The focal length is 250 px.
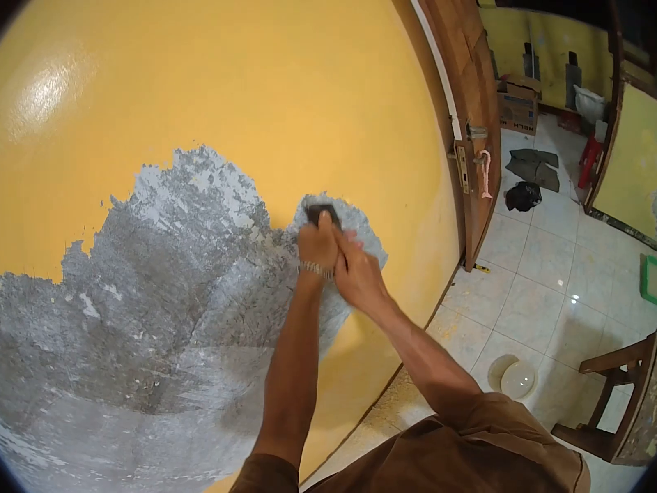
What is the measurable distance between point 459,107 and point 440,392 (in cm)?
74.1

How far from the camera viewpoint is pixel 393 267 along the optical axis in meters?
0.86

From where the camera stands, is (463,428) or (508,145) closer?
(463,428)

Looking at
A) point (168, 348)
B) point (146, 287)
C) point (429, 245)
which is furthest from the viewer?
point (429, 245)

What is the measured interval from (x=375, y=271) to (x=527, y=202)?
195.0cm

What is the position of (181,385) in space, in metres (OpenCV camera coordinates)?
(-0.282, 0.266, 0.369)

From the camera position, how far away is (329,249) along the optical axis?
398mm

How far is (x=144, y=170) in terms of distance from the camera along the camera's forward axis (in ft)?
0.80

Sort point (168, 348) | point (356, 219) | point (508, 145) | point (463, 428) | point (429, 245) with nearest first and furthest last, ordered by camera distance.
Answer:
point (463, 428)
point (168, 348)
point (356, 219)
point (429, 245)
point (508, 145)

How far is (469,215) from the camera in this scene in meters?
1.03

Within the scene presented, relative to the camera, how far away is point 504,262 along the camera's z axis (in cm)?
144.1

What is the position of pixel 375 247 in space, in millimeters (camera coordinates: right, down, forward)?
(125, 2, 659)

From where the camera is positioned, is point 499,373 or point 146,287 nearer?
point 146,287

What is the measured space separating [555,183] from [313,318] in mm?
2433

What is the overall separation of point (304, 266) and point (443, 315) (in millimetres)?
1422

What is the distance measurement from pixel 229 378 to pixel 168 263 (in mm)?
295

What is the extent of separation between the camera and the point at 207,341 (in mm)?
390

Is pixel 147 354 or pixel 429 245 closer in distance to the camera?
pixel 147 354

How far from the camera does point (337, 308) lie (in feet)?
2.12

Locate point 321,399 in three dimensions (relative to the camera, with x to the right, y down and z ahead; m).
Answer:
(-0.024, 0.546, 0.787)

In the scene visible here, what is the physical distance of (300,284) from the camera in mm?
382

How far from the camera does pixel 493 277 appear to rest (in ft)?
4.69

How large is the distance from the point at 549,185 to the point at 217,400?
2.58 metres
